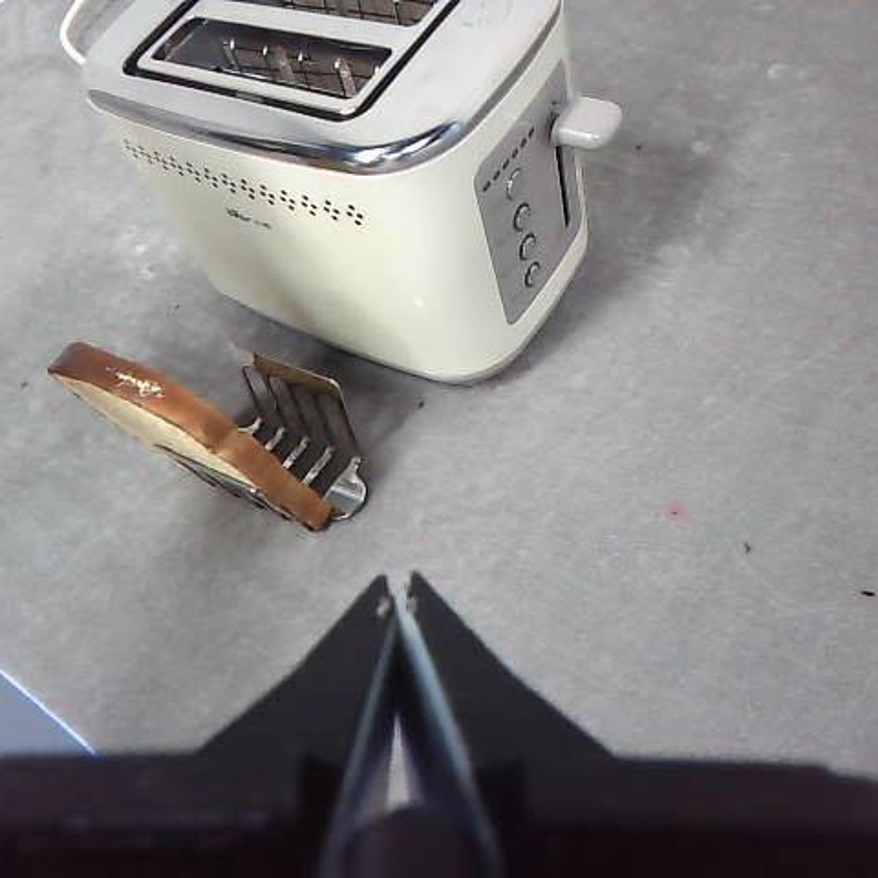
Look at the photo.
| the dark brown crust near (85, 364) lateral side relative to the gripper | Left. |
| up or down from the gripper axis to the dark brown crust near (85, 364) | Down. |
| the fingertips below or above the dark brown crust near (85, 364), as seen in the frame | Below. |
